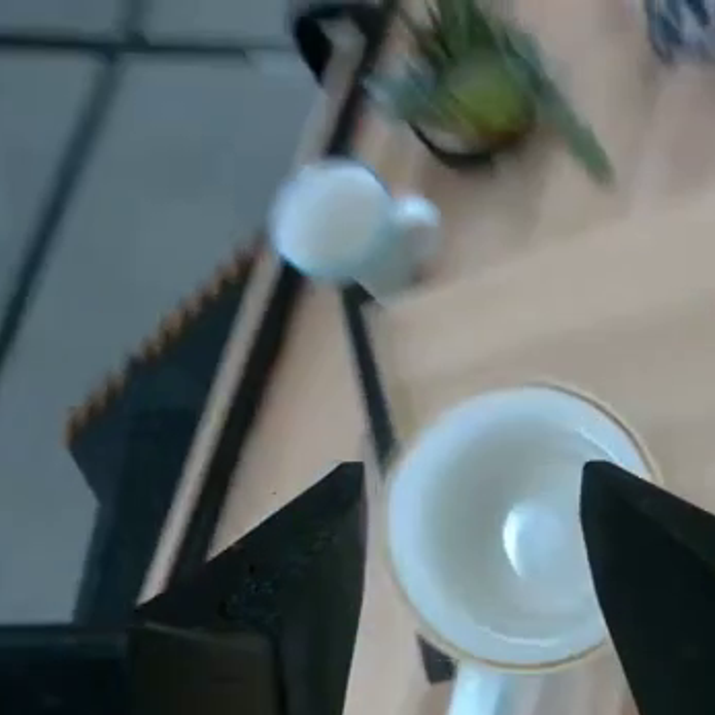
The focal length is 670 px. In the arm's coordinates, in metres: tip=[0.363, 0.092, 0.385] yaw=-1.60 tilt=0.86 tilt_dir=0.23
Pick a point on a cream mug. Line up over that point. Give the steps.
Cream mug: at (487, 549)
Going straight down, the gripper lands at: (553, 597)
Error right in the picture ≈ -0.019 m
Error up in the picture ≈ 0.015 m
Picture right, in the arm's axes = (cos(yaw), sin(yaw)) = (cos(-1.60), sin(-1.60)) = (-0.029, -1.000)
Picture up, in the arm's axes = (-sin(yaw), cos(yaw)) = (1.000, -0.029)
Move = error right * picture right + error up * picture up = -0.019 * (-0.029, -1.000) + 0.015 * (1.000, -0.029) = (0.016, 0.019) m
Target = tip + move = (0.363, 0.092) + (0.016, 0.019) = (0.379, 0.111) m
Distance to move = sqrt(0.016^2 + 0.019^2) = 0.025 m
Lined up before the move (within 0.02 m)? 0.025 >= 0.02, so no
